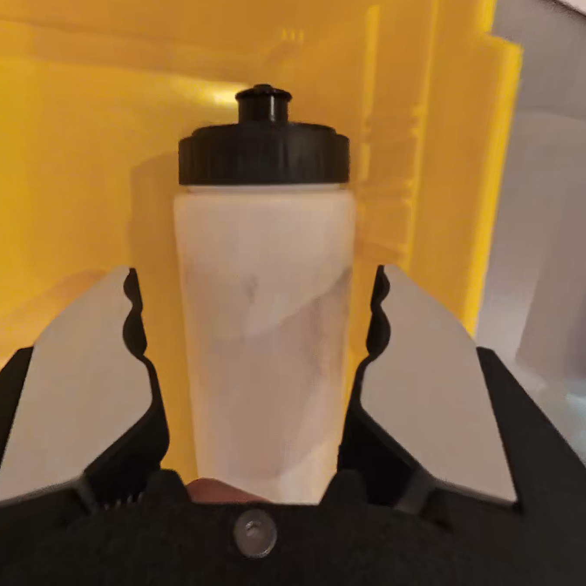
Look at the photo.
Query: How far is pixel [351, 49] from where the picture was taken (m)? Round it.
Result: 0.14 m.
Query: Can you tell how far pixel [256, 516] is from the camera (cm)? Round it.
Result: 5 cm.
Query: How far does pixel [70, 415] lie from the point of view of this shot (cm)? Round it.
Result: 7 cm.
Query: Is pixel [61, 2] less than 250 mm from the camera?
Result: Yes.
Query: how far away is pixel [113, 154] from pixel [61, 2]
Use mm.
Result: 51 mm.
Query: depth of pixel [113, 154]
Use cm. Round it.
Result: 14 cm.
